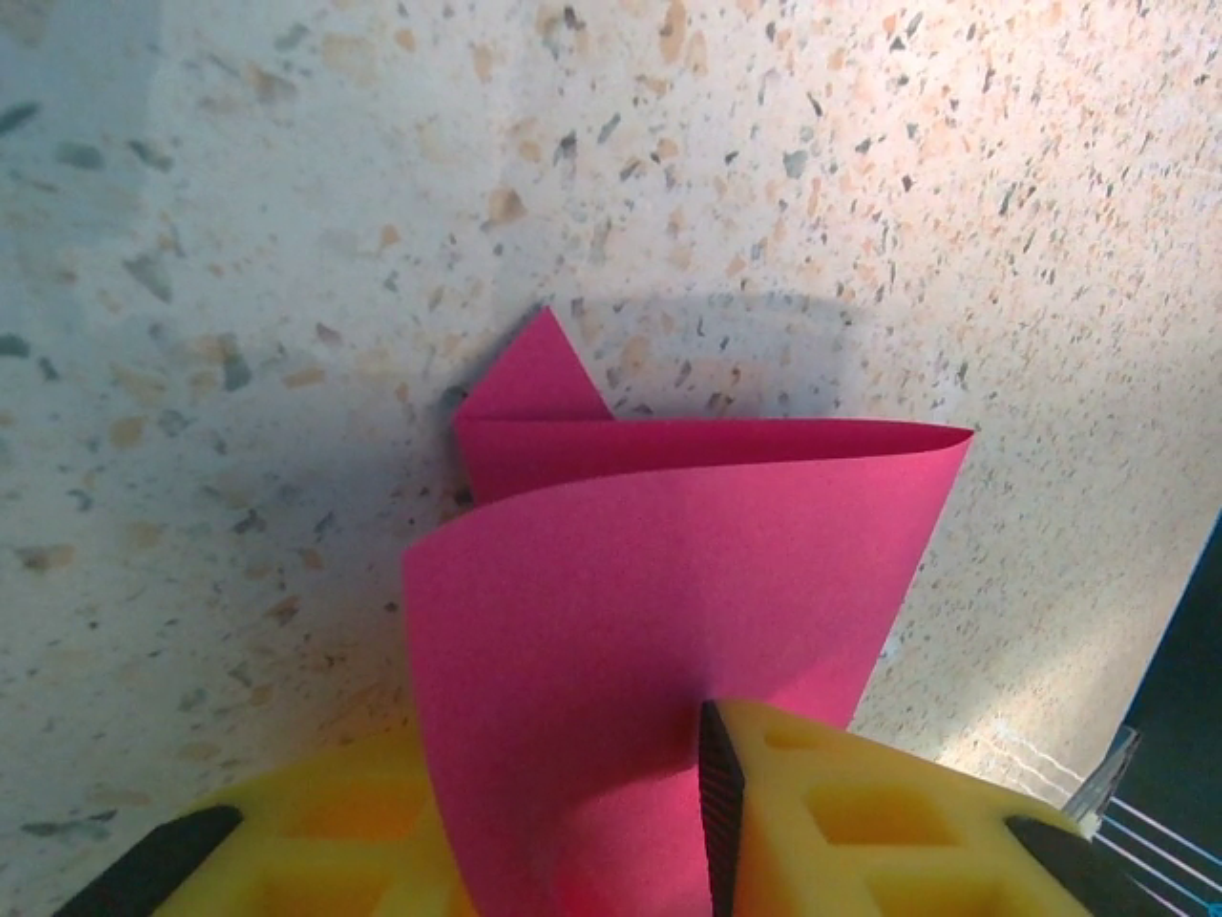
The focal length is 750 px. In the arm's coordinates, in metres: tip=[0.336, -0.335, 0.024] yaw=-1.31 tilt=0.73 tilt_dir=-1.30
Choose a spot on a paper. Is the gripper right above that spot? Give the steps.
Paper: pixel (642, 568)
Spot straight below the gripper: (621, 730)
Error right in the picture ≈ -0.002 m
Error up in the picture ≈ 0.028 m
Picture right, in the arm's axes = (cos(yaw), sin(yaw)) = (cos(-1.31), sin(-1.31)) = (0.258, -0.966)
Picture up, in the arm's axes = (-sin(yaw), cos(yaw)) = (0.966, 0.258)
Move = error right × picture right + error up × picture up = -0.002 × (0.258, -0.966) + 0.028 × (0.966, 0.258) = (0.027, 0.009) m
Goal = tip + move = (0.336, -0.335) + (0.027, 0.009) = (0.363, -0.326) m
Length of the move = √(0.027² + 0.009²) = 0.028 m
Lined up (within 0.02 m)? 0.028 ≥ 0.02, so no
